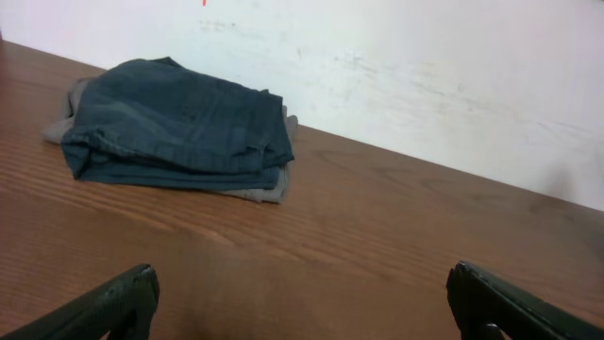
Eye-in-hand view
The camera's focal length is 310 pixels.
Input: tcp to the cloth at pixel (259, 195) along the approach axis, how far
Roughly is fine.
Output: 251mm
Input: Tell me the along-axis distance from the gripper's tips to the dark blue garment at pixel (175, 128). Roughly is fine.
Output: 294mm
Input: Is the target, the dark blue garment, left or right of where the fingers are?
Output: Left
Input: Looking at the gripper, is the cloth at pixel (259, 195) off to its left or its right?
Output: Left
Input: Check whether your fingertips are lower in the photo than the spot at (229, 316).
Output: No
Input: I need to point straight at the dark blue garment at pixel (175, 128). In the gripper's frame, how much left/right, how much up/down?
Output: 161mm to the left and 49mm down
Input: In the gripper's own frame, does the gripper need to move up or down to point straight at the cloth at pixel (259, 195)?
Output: Down
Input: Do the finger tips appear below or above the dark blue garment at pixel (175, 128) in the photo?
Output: Below
